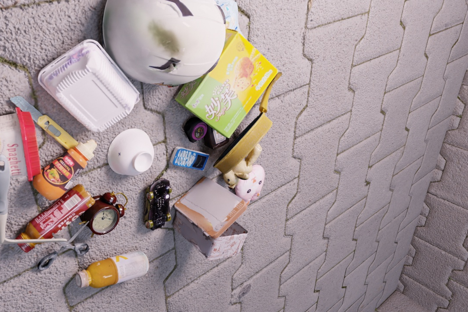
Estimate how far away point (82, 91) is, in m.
0.74
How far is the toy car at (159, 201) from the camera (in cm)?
104.1
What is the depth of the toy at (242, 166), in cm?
115.7
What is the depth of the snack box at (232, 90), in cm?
95.6
